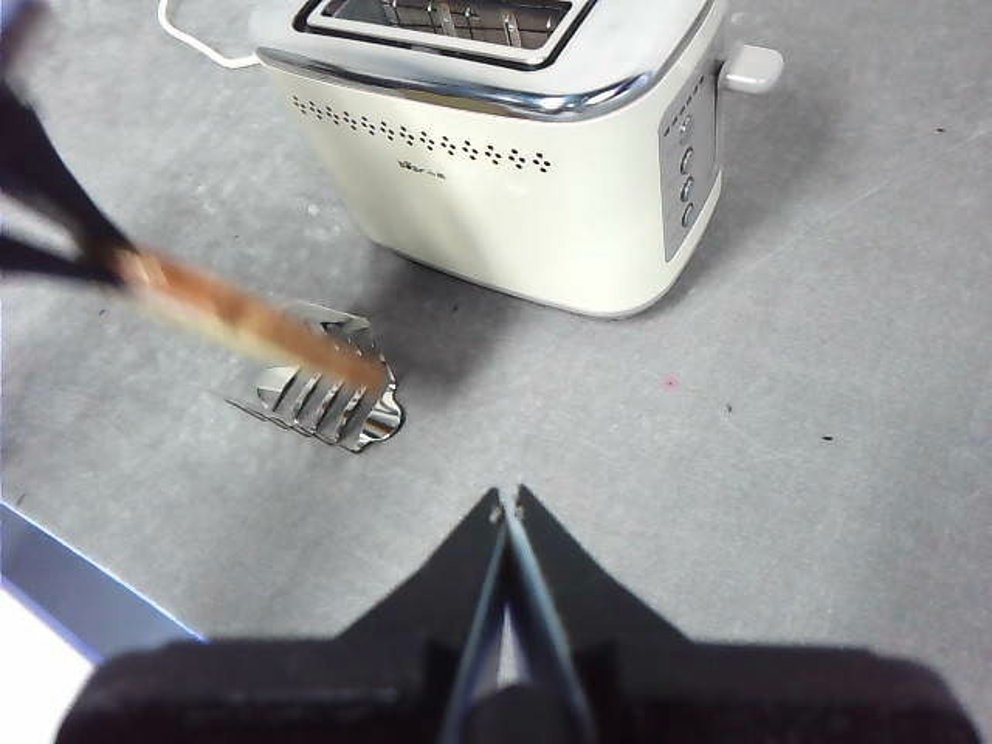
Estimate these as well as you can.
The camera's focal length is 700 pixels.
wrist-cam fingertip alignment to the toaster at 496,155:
Left: 0.6 cm, up: 4.6 cm.
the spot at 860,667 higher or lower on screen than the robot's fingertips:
Lower.
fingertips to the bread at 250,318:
21.9 cm.
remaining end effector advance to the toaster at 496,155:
25.3 cm.
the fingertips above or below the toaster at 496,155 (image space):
Below.
